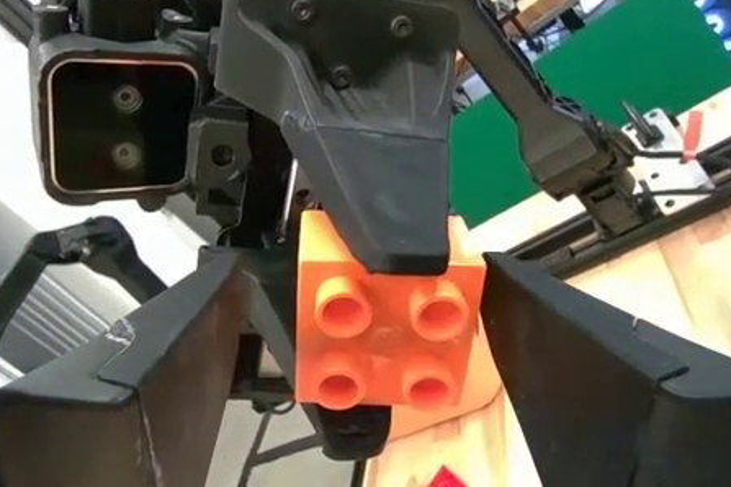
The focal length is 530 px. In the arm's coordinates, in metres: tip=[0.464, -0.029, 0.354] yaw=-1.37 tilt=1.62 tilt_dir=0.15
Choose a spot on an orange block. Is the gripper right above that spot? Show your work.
Orange block: at (385, 324)
Spot straight below the gripper: (374, 279)
Offset right in the image ≈ 0.001 m
Offset up in the image ≈ -0.017 m
Image right, in the arm's axes = (cos(yaw), sin(yaw)) = (cos(-1.37), sin(-1.37)) = (0.199, -0.980)
Image up, in the arm's axes = (-sin(yaw), cos(yaw)) = (0.980, 0.199)
Move = offset right × image right + offset up × image up = 0.001 × (0.199, -0.980) + (-0.017) × (0.980, 0.199) = (-0.016, -0.004) m
Goal = tip + move = (0.464, -0.029) + (-0.016, -0.004) = (0.448, -0.033) m
Length of the move = √((-0.016)² + (-0.004)²) = 0.016 m
Lined up (within 0.02 m)? 0.016 < 0.02, so yes
